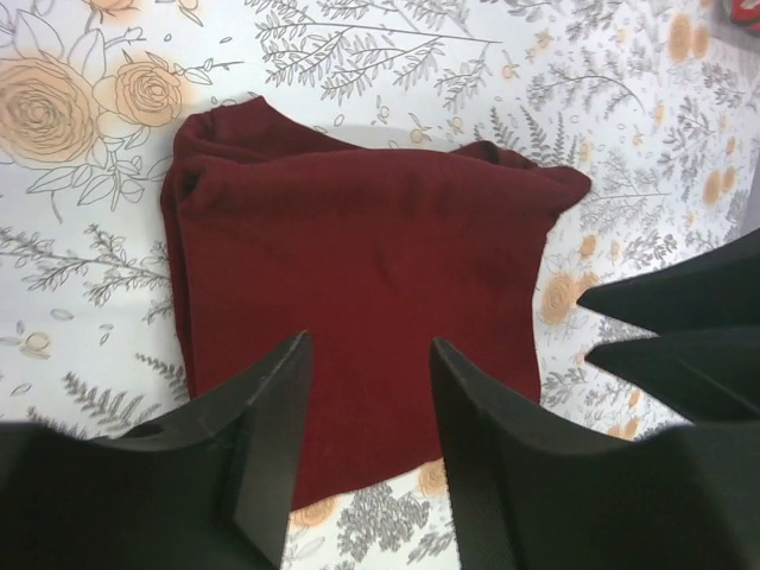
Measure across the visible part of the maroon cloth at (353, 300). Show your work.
Actual size: about 20.1 cm
Endpoints: (315, 501), (383, 149)
Size in pixels = sqrt((383 - 315)^2 + (501 - 149)^2) = 359 px
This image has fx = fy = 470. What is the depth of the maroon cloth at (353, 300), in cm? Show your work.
Depth = focal length * actual size / size in pixels = 470 * 20.1 / 359 = 26.3 cm
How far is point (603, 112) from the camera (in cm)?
37.5
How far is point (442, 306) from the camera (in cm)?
29.0
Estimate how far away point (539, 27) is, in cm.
31.6
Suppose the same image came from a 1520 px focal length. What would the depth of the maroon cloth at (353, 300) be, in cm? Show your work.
Depth = focal length * actual size / size in pixels = 1520 * 20.1 / 359 = 85.1 cm
